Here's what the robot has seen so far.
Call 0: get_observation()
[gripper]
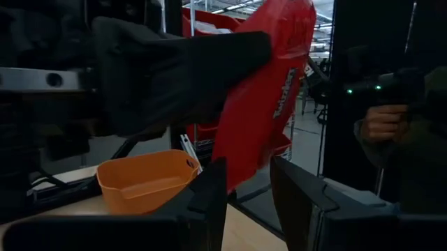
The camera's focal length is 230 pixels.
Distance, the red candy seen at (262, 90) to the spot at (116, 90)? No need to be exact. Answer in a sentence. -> Measured point to point, the red candy seen at (262, 90) and the spot at (116, 90) are 7 centimetres apart.
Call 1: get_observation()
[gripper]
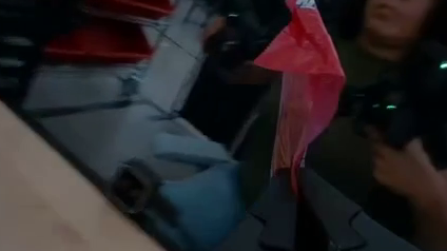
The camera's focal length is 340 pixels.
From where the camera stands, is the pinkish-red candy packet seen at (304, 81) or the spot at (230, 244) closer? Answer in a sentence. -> Between the spot at (230, 244) and the pinkish-red candy packet seen at (304, 81), the nearer to the camera turns out to be the spot at (230, 244).
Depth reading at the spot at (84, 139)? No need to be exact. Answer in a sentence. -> From where the picture was taken, the spot at (84, 139) is about 191 centimetres away.
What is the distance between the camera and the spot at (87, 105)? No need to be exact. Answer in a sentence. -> The depth of the spot at (87, 105) is 221 centimetres.
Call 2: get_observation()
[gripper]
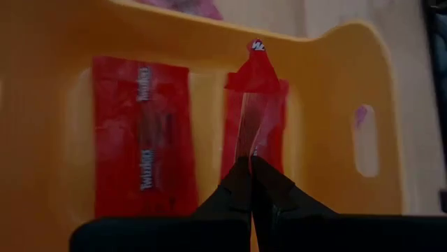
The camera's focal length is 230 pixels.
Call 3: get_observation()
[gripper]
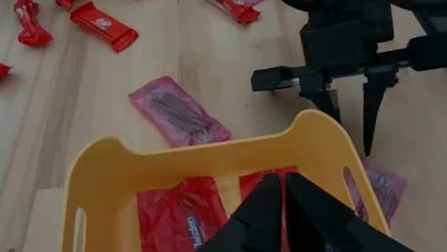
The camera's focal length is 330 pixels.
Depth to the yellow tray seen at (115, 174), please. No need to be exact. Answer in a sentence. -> The distance between the lens and the yellow tray seen at (115, 174) is 27 centimetres.
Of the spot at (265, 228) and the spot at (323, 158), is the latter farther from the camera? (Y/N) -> Y
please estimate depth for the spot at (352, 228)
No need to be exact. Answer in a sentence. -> The distance from the camera to the spot at (352, 228) is 7 centimetres.
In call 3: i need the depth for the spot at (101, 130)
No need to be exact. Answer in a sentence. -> Relative to the camera, the spot at (101, 130) sits at a depth of 35 centimetres.
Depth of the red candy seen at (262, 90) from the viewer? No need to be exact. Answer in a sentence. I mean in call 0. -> The distance from the camera to the red candy seen at (262, 90) is 10 centimetres.
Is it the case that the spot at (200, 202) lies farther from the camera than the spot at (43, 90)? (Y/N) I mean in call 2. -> Y
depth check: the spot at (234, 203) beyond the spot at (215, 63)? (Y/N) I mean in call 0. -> Y
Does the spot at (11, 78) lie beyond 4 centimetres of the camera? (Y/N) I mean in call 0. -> Y
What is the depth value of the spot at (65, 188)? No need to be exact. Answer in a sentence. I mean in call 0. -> The spot at (65, 188) has a depth from the camera of 50 centimetres.
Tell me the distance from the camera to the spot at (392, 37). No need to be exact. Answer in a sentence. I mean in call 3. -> Seen from the camera, the spot at (392, 37) lies at a depth of 27 centimetres.
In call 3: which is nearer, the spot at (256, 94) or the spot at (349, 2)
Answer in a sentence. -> Between the spot at (256, 94) and the spot at (349, 2), the one more in the foreground is the spot at (349, 2).
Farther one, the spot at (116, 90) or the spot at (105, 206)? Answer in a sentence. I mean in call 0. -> Between the spot at (116, 90) and the spot at (105, 206), the greater distance from the camera belongs to the spot at (105, 206).
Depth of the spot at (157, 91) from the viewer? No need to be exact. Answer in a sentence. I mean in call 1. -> The distance between the lens and the spot at (157, 91) is 289 centimetres.
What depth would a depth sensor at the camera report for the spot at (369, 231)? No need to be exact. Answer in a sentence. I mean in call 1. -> Looking through the camera, the spot at (369, 231) is about 6 centimetres away.
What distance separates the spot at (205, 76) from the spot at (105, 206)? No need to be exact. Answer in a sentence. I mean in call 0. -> Going straight from the spot at (205, 76) to the spot at (105, 206) covers 49 centimetres.
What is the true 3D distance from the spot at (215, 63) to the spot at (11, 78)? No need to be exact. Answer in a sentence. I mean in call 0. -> From the spot at (215, 63) to the spot at (11, 78) it is 8 centimetres.
